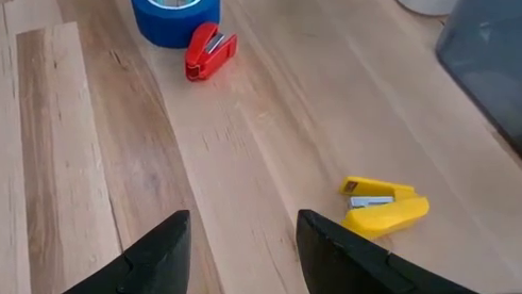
<question>Relative to the gripper, how far over to the left or right is the small yellow stapler?</question>
<answer>6.9 centimetres to the right.</answer>
<question>What advance is still needed to bring the fingertips level with the small yellow stapler?</question>
<answer>4.9 centimetres.</answer>
